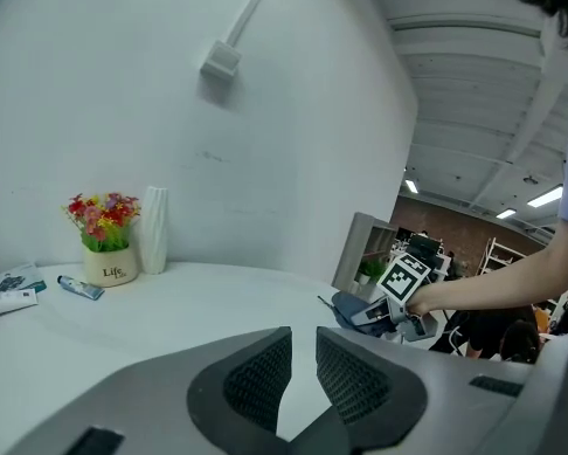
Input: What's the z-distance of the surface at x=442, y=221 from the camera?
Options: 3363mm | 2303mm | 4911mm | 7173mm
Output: 3363mm
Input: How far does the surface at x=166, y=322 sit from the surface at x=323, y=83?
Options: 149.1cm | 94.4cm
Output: 94.4cm
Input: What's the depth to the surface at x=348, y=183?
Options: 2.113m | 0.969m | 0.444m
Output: 0.969m
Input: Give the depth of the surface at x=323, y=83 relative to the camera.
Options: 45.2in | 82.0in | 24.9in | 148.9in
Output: 24.9in
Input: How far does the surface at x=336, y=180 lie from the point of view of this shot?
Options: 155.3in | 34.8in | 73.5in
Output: 34.8in
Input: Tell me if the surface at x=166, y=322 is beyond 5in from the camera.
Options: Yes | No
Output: Yes
